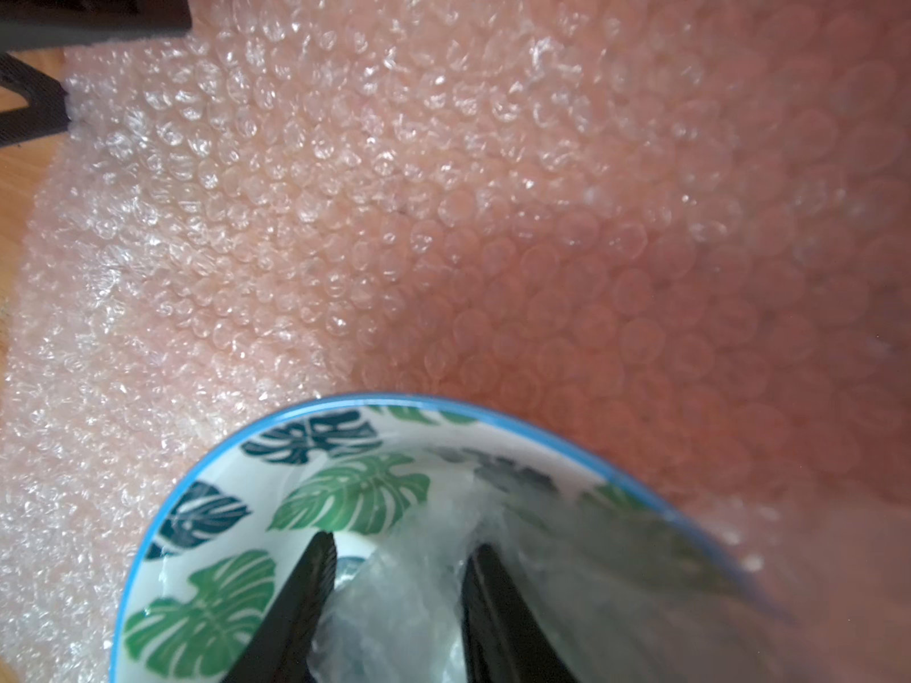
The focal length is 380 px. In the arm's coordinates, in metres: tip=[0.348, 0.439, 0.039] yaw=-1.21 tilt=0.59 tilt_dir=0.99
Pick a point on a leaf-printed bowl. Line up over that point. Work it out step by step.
Leaf-printed bowl: at (199, 601)
Going straight down, the gripper lands at: (424, 521)
Gap right in the picture ≈ -0.050 m
Gap up in the picture ≈ -0.013 m
Picture right, in the arm's axes = (cos(yaw), sin(yaw)) = (cos(-1.21), sin(-1.21)) = (0.353, -0.936)
Picture up, in the arm's axes = (-sin(yaw), cos(yaw)) = (0.936, 0.353)
Move = gap right * picture right + gap up * picture up = -0.050 * (0.353, -0.936) + (-0.013) * (0.936, 0.353) = (-0.030, 0.042) m
Target = tip + move = (0.348, 0.439) + (-0.030, 0.042) = (0.318, 0.481) m
Length of the move = sqrt((-0.030)^2 + 0.042^2) = 0.052 m
Lined up already (within 0.02 m)? 0.052 >= 0.02, so no
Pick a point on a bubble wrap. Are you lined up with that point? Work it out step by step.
Bubble wrap: at (598, 217)
Going straight down, the gripper lands at: (424, 521)
Gap right in the picture ≈ 0.045 m
Gap up in the picture ≈ 0.078 m
Picture right, in the arm's axes = (cos(yaw), sin(yaw)) = (cos(-1.21), sin(-1.21)) = (0.353, -0.936)
Picture up, in the arm's axes = (-sin(yaw), cos(yaw)) = (0.936, 0.353)
Move = gap right * picture right + gap up * picture up = 0.045 * (0.353, -0.936) + 0.078 * (0.936, 0.353) = (0.089, -0.015) m
Target = tip + move = (0.348, 0.439) + (0.089, -0.015) = (0.437, 0.424) m
Length of the move = sqrt(0.089^2 + (-0.015)^2) = 0.090 m
Lined up (within 0.02 m)? 0.090 >= 0.02, so no
